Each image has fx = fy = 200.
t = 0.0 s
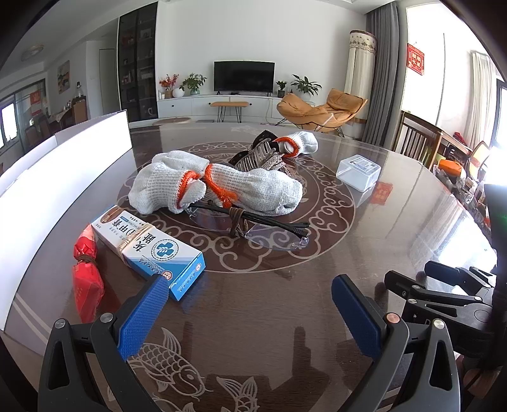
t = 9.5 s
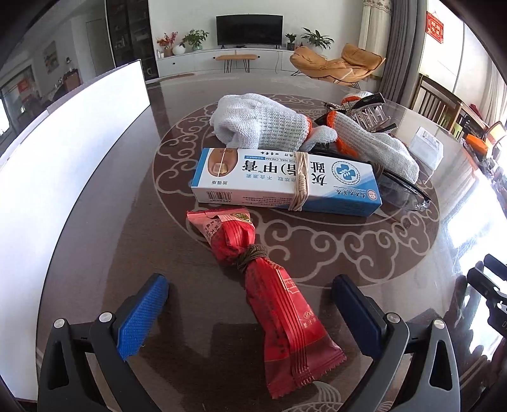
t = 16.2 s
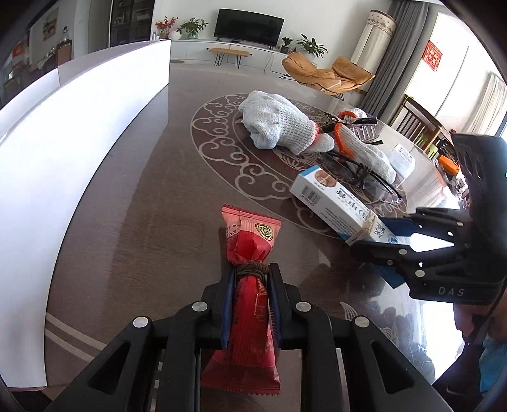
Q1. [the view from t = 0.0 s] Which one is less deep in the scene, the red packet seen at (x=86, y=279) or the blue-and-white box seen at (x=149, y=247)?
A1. the red packet

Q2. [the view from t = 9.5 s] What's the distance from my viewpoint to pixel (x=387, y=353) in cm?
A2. about 4.3 centimetres

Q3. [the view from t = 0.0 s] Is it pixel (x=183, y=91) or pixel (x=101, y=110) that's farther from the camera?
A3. pixel (x=101, y=110)

